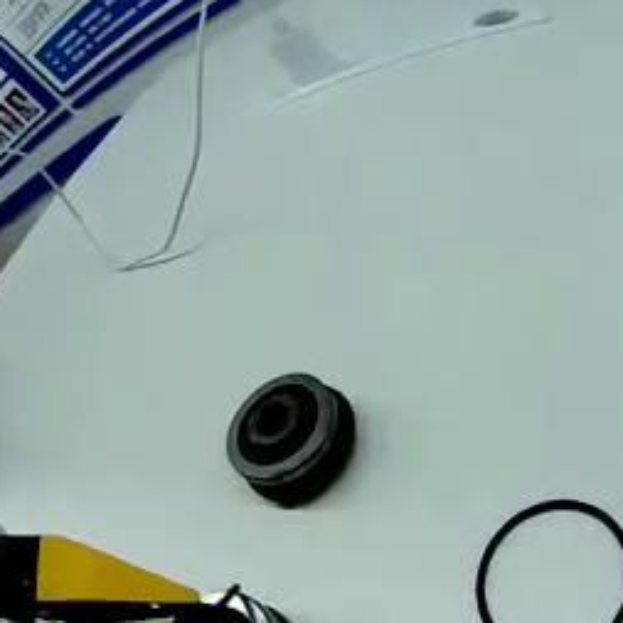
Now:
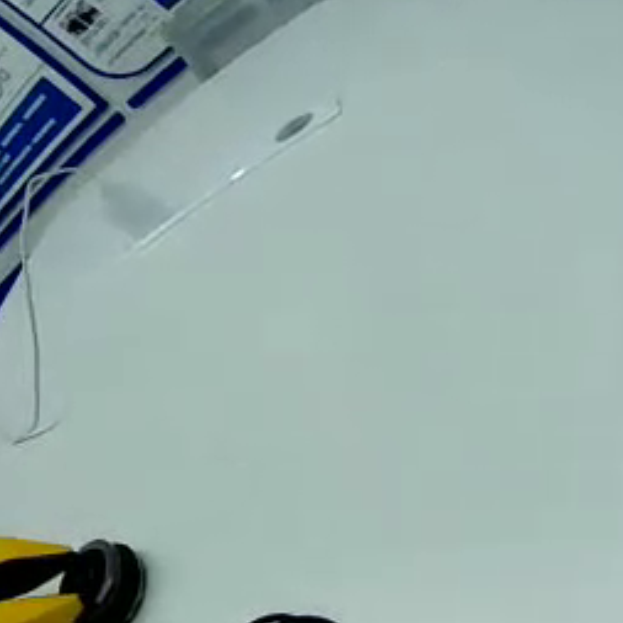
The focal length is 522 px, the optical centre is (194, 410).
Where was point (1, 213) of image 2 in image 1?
[92, 70]
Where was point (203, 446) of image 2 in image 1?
[435, 291]
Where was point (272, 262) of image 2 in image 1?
[499, 126]
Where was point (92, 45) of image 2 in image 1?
out of view
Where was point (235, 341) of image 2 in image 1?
[464, 190]
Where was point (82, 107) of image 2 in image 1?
out of view
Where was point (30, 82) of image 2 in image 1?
out of view
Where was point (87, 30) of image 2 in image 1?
out of view
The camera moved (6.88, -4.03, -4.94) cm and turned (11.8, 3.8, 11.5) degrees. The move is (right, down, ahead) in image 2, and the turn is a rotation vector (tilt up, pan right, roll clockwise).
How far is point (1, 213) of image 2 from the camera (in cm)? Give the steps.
In image 1: (92, 70)
Lens distortion: too large to triangulate
Depth by eye ≈ 247.0 cm
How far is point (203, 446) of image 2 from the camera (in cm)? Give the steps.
In image 1: (435, 291)
Lens distortion: too large to triangulate
Depth by eye ≈ 24.3 cm
